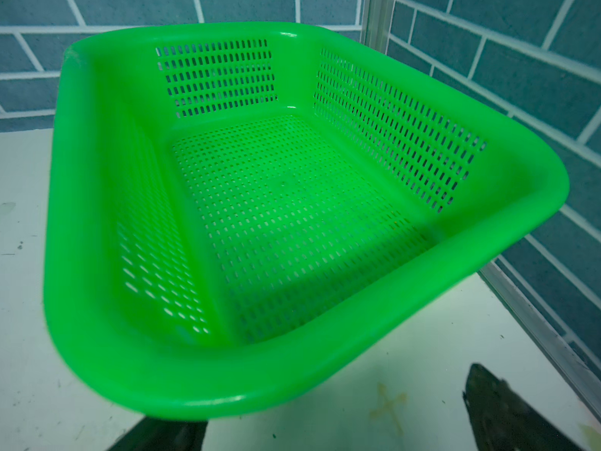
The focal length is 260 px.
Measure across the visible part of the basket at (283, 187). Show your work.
Physical size ≈ 20.7 cm
Edges: (48, 221), (542, 221)
Size in the image = 542 - 48 = 494 px
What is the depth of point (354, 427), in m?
0.147
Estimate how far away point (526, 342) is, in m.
0.187
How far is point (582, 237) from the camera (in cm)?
21.3
